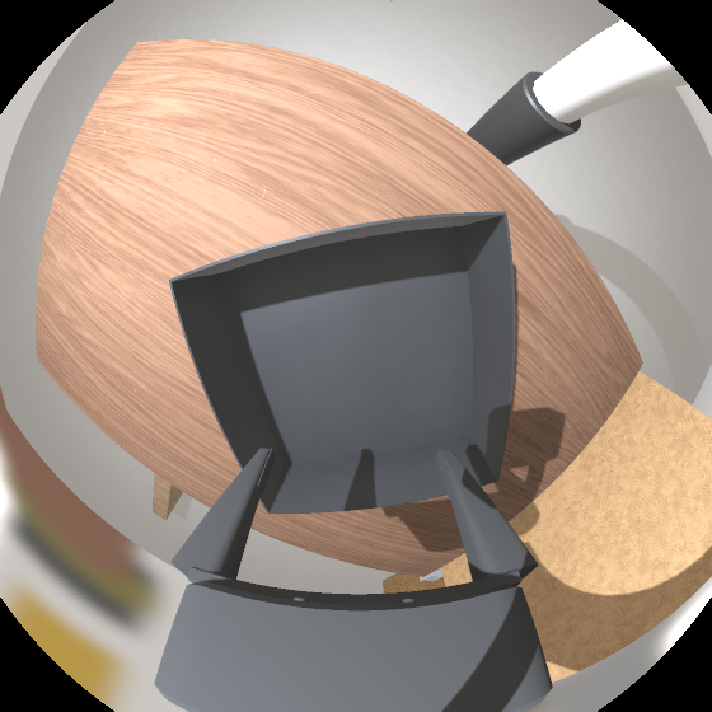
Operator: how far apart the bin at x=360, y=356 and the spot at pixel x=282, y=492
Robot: 179 mm
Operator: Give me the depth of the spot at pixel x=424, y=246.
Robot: 229 mm
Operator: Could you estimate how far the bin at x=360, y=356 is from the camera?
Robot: 267 mm
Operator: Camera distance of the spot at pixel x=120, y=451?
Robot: 1530 mm
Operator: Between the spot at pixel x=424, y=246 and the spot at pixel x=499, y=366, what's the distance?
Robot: 128 mm
